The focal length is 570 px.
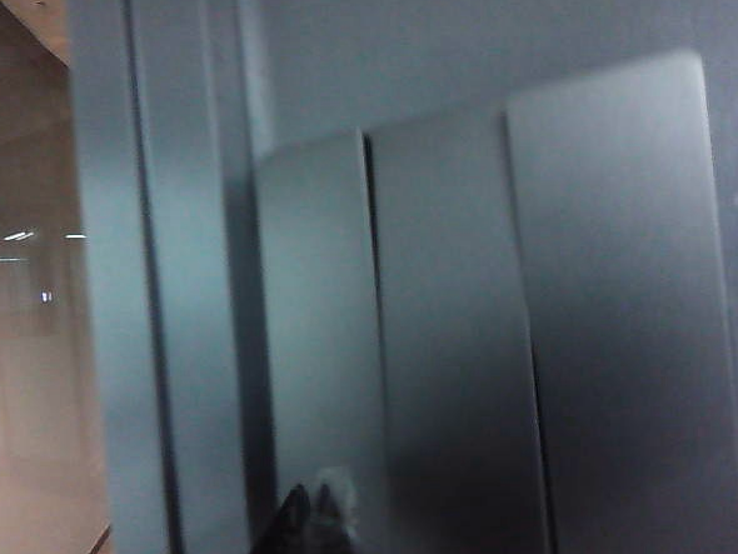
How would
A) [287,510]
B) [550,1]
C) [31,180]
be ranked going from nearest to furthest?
1. [287,510]
2. [550,1]
3. [31,180]

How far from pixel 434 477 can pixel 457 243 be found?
54 millimetres

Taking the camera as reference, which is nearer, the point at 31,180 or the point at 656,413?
the point at 656,413

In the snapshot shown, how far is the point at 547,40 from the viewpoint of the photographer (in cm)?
12.8

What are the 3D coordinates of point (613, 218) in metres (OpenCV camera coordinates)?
(0.049, -0.012, 0.115)

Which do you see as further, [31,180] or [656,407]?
[31,180]

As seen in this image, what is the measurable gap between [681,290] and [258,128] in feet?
0.33

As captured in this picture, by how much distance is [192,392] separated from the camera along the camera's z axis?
146mm

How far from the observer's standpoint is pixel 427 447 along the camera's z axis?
0.13 meters

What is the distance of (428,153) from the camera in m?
0.13

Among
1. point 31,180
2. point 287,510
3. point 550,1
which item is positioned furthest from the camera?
point 31,180

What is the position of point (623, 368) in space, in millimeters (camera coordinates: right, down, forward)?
(51, 18, 114)

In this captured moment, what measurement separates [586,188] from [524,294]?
2.5cm

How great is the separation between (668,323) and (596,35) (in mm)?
63

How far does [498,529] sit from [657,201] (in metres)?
0.08

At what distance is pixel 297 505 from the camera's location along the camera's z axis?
0.09 meters

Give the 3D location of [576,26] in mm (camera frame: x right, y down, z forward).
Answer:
(45, -55, 125)

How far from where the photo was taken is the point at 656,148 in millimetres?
114

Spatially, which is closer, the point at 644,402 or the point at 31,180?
the point at 644,402

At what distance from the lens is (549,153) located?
0.12 metres

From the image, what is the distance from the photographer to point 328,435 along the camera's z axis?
139 mm

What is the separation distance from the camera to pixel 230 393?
146 millimetres

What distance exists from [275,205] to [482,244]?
0.171 feet
